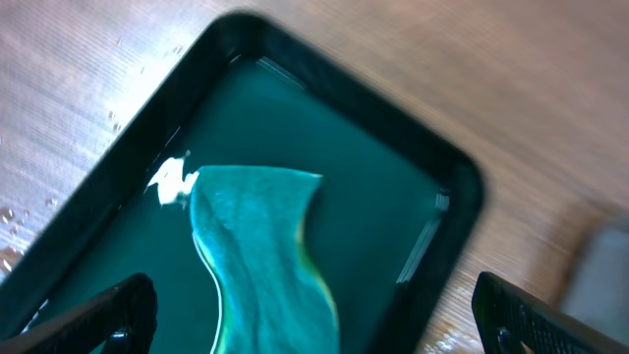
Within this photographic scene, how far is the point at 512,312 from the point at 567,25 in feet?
1.001

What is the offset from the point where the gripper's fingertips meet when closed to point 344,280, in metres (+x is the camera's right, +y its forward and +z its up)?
(0.020, 0.107, -0.031)

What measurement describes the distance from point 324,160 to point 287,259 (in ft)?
0.238

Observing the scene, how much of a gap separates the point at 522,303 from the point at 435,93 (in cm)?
19.3

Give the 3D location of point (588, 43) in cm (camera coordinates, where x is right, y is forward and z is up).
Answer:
(23.6, 27.2, 11.6)

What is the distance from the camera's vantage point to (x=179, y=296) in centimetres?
18.4

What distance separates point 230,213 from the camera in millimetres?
168

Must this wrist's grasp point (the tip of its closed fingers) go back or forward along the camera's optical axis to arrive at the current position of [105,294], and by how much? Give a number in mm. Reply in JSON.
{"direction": "back", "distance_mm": 18}

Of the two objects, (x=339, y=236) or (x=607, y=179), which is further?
(x=607, y=179)

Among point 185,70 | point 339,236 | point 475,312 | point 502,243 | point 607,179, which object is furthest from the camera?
point 607,179

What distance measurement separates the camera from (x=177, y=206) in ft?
0.627

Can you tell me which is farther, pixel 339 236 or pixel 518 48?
pixel 518 48

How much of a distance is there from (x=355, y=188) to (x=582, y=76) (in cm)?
22.5

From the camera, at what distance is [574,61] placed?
10.49 inches

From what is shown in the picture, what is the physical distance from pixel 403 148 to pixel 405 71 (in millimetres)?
65

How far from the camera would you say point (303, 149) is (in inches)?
8.26

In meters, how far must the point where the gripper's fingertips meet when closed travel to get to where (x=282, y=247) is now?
0.075

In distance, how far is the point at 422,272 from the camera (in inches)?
7.77

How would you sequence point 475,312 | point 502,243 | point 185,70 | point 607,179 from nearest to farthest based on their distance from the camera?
point 475,312 < point 185,70 < point 502,243 < point 607,179

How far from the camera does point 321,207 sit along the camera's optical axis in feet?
0.677

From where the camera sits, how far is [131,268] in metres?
0.182

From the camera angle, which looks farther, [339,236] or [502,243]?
[502,243]

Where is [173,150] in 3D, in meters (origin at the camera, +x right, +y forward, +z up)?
(-0.087, 0.196, 0.017)

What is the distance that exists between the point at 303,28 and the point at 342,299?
0.187m

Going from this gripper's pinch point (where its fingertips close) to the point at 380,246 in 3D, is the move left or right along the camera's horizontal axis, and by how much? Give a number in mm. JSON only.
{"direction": "right", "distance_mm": 44}

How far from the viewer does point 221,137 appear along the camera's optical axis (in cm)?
20.2

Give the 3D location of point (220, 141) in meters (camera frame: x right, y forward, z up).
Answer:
(-0.060, 0.202, 0.023)
